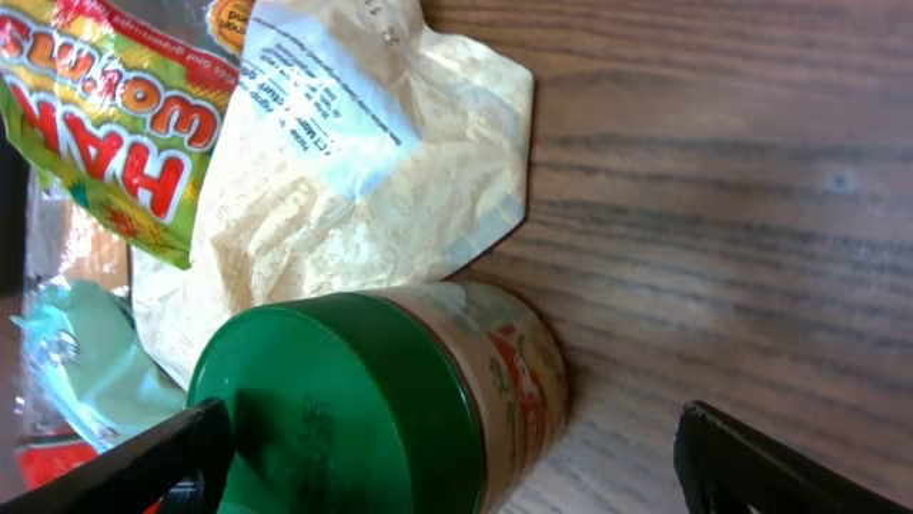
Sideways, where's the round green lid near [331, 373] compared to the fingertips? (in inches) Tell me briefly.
0.9 inches left or so.
